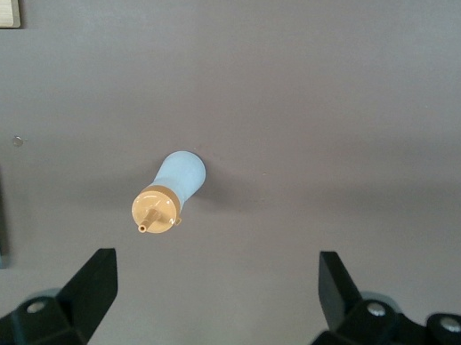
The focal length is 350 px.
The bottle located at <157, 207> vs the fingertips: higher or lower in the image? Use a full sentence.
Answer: In the image, the bottle located at <157, 207> appears higher than the fingertips.
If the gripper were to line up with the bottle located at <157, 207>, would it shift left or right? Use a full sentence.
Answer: In this image, the bottle located at <157, 207> sits on the gripper's left.
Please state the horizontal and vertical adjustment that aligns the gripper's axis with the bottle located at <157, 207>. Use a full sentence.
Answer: The in-plane displacement from the gripper axis to the bottle located at <157, 207> amounts to 8.5 centimeters left and 5.1 centimeters down.
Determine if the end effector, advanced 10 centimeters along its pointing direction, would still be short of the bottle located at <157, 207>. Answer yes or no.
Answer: Yes.
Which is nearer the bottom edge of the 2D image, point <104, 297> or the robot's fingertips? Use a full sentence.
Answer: Point <104, 297> is nearer the bottom of the 2D image than the robot's fingertips.
